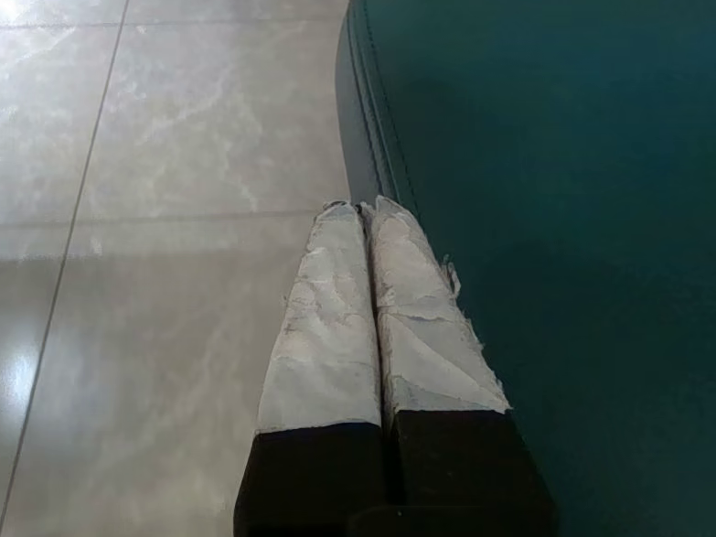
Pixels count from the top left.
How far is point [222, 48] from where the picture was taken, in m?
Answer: Estimated at 1.23m.
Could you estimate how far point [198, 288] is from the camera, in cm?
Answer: Close to 86cm.
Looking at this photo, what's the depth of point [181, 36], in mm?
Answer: Around 1242mm.
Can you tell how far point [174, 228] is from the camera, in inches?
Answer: It's about 36in away.
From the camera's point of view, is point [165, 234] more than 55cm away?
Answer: yes
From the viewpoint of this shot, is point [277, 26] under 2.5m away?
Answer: yes
